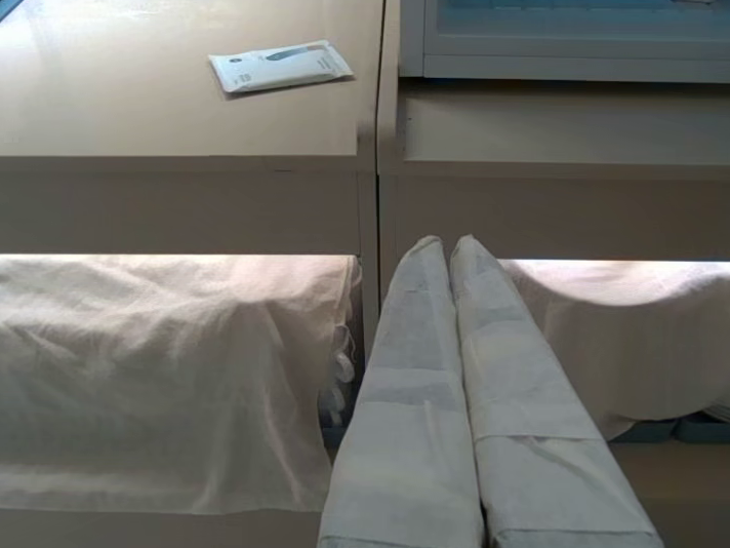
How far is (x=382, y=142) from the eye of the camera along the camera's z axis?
0.518 metres

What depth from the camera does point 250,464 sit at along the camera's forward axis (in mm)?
844

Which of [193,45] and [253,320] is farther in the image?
[253,320]

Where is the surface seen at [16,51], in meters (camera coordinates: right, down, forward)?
(-0.360, -0.229, 0.714)

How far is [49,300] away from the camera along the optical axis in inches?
34.45

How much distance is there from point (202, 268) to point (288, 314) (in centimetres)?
13.2

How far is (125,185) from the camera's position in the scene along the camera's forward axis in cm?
55.0

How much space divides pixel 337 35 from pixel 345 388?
16.67 inches

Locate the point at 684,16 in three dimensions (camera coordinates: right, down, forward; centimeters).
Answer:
(29.2, -23.5, 60.9)

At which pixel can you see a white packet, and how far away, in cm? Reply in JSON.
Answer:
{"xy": [279, 66], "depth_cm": 64.9}

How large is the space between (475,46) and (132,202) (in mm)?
319

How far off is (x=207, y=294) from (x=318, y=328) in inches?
5.67

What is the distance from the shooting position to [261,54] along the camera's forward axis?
0.680m

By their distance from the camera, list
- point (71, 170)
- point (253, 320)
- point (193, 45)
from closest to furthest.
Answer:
point (71, 170), point (193, 45), point (253, 320)

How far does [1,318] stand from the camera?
0.860 meters

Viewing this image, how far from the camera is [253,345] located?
2.671 ft

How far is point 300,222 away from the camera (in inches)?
22.50

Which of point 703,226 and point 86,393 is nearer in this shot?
point 703,226
